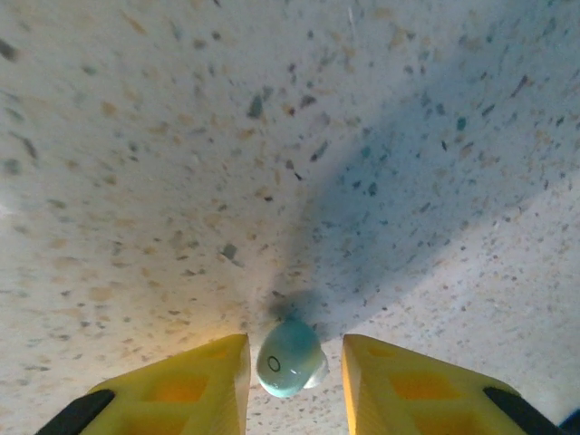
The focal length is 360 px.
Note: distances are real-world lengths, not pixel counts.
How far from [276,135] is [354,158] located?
1.9 centimetres

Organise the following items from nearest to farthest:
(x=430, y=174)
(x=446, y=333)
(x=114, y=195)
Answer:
(x=114, y=195) → (x=430, y=174) → (x=446, y=333)

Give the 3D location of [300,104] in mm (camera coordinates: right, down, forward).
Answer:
(2, -21, 63)

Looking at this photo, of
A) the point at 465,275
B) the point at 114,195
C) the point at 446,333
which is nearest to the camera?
the point at 114,195

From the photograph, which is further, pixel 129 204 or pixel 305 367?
pixel 305 367

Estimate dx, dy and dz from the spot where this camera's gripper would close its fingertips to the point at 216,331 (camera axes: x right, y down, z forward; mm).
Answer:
(-20, -7, -3)

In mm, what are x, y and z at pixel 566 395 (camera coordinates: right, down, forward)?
(224, 142, 286)

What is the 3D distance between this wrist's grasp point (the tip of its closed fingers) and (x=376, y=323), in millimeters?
35

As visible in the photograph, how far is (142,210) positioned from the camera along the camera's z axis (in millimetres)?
64

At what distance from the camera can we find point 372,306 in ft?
0.357

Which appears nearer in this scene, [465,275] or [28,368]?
[28,368]

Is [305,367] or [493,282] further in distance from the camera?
[493,282]

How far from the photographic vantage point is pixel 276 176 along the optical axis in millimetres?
70

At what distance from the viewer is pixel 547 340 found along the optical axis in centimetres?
18.9

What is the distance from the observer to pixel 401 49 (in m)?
0.064

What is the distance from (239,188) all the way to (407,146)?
1.49 inches

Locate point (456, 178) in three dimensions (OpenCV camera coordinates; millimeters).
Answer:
(41, -11, 89)

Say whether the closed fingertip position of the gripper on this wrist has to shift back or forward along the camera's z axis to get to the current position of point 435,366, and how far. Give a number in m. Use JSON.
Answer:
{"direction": "back", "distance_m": 0.022}

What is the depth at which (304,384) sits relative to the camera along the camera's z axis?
94 millimetres

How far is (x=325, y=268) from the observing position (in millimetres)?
91

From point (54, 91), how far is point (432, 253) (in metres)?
0.097

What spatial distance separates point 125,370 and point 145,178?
5.3 centimetres

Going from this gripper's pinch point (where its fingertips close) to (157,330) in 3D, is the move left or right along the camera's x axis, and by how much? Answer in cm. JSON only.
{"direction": "left", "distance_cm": 3.3}

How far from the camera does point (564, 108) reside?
88 mm

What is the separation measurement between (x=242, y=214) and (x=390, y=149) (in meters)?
0.034

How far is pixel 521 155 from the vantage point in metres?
0.093
